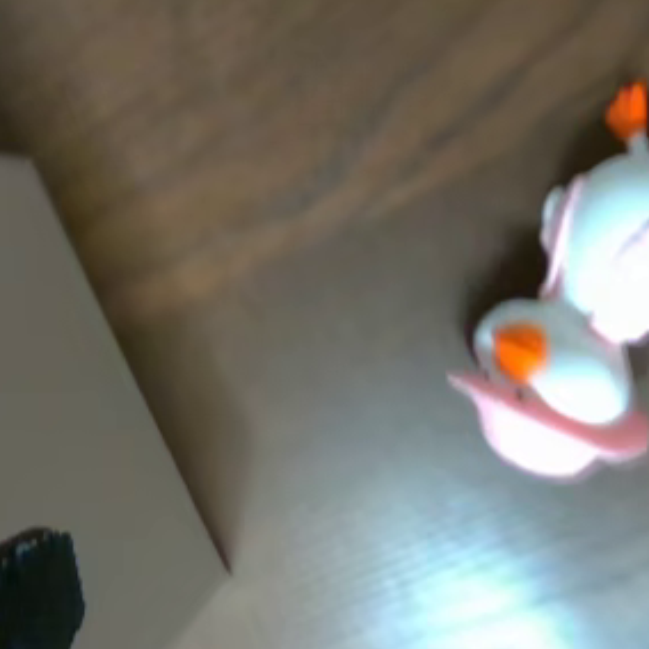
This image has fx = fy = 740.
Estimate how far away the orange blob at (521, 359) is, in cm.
22.6
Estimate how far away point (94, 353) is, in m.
0.269
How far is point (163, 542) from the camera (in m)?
0.262
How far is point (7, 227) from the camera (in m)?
0.253
